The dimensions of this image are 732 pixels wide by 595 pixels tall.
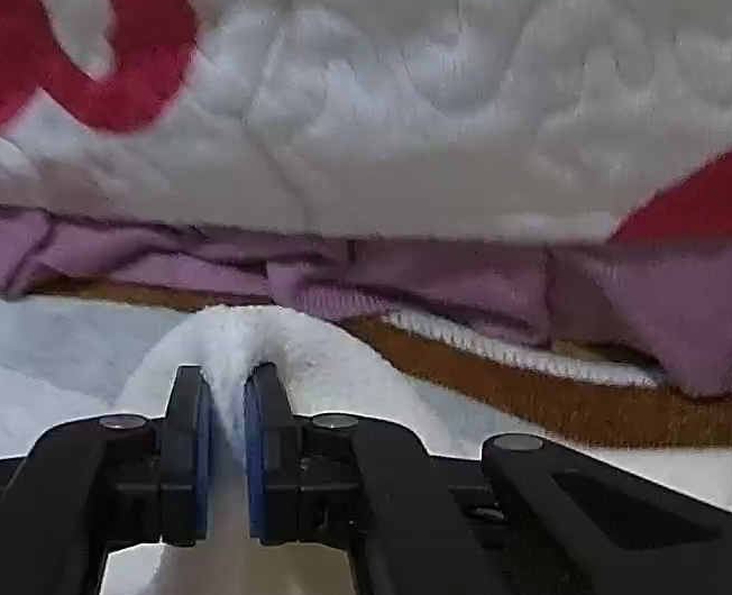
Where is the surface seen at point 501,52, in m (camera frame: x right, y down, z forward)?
(0.032, -0.054, 0.182)

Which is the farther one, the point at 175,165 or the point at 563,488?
the point at 175,165

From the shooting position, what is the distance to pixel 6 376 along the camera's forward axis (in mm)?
259

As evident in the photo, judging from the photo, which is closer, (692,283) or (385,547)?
(385,547)

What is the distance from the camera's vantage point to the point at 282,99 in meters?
0.214

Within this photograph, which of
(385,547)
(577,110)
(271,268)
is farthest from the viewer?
(271,268)

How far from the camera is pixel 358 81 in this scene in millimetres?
203

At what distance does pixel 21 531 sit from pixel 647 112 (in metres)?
0.159

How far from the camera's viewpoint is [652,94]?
0.177m

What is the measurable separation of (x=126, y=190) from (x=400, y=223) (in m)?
0.094

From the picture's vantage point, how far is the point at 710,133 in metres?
0.178

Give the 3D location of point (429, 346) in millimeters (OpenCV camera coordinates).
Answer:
(19, 15, 250)

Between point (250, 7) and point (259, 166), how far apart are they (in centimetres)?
5.1

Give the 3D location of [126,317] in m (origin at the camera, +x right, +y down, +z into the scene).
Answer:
(-0.079, 0.007, 0.271)

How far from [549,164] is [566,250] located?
2.9 cm

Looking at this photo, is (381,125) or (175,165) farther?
(175,165)

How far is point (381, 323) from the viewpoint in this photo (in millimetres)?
256

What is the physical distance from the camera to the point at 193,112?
22.9 centimetres

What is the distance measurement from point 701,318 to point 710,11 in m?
0.088

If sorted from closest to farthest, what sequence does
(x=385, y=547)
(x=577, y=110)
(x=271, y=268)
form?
(x=385, y=547) → (x=577, y=110) → (x=271, y=268)

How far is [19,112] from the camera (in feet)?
0.859

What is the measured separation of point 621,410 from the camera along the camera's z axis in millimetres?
228

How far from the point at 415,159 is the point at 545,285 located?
5.2 cm
